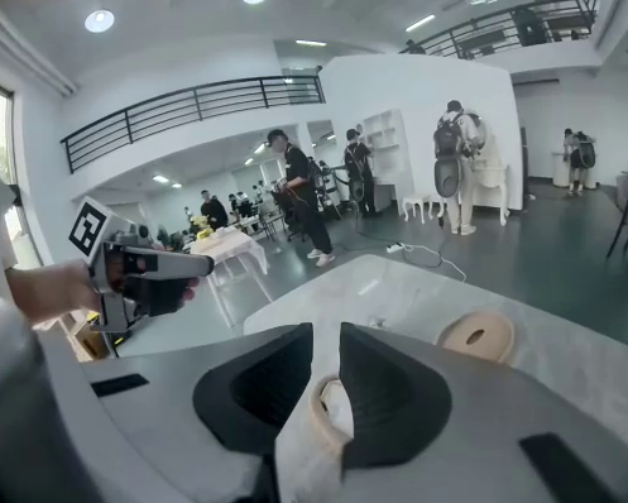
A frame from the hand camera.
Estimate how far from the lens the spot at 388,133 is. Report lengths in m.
The spot at 388,133 sits about 2.96 meters away.
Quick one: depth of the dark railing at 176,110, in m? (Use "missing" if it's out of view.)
About 2.75 meters.
